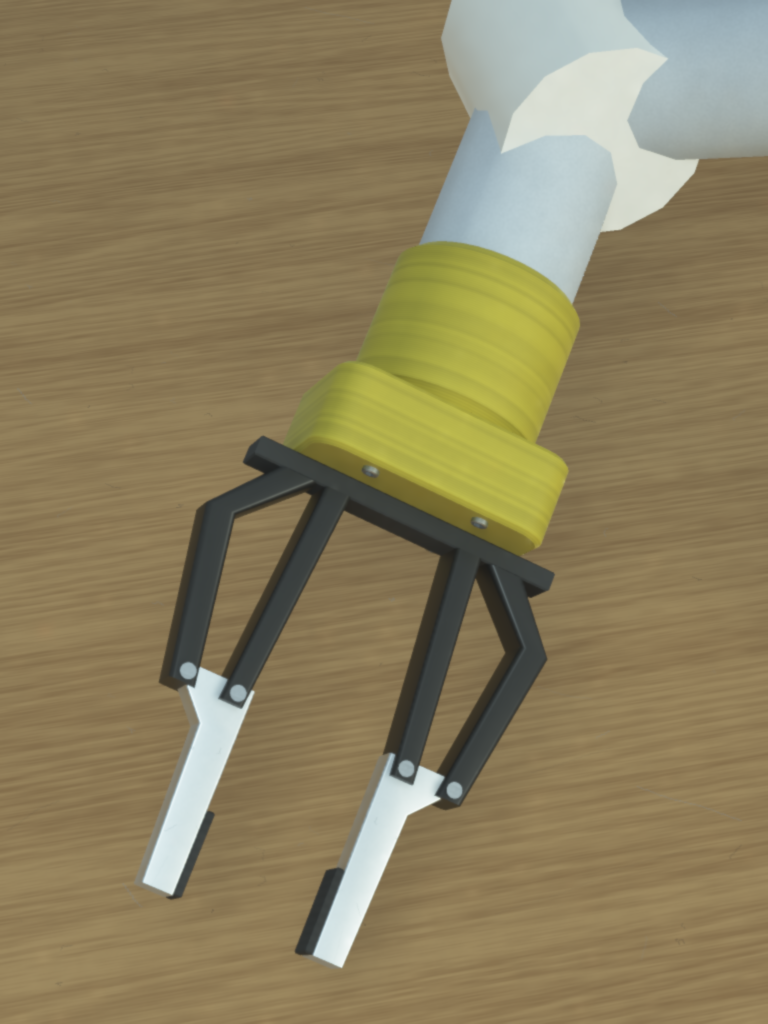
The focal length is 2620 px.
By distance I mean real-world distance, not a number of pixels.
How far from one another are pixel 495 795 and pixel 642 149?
232mm

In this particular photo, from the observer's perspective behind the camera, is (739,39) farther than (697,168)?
No

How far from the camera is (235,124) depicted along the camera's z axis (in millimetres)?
1191

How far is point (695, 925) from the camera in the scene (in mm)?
831

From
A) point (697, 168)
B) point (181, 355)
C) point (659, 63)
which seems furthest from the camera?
point (697, 168)

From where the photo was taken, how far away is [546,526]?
0.730 metres

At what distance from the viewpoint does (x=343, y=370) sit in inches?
28.40

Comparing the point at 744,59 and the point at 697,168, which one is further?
the point at 697,168

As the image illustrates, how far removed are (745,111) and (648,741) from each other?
24.6 centimetres

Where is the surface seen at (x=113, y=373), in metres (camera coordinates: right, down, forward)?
(-0.108, -0.055, 1.048)

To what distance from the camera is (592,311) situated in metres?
1.083

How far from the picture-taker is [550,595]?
0.950 meters

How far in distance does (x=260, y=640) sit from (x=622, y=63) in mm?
193

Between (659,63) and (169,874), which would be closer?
(169,874)

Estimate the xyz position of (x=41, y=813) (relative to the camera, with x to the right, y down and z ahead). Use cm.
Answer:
(-11.3, 10.0, 86.5)

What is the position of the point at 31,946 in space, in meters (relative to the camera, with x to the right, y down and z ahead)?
(-0.111, 0.136, 0.822)

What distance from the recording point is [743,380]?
1.048 metres

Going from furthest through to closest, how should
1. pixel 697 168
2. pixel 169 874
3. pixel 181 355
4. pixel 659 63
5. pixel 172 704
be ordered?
pixel 697 168 > pixel 181 355 > pixel 172 704 > pixel 659 63 > pixel 169 874

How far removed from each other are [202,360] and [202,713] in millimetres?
366

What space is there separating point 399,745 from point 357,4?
2.082 feet

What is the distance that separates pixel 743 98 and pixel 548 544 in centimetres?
26.9

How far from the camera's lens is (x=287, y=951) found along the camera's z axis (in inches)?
32.35

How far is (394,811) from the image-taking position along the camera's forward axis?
0.720m
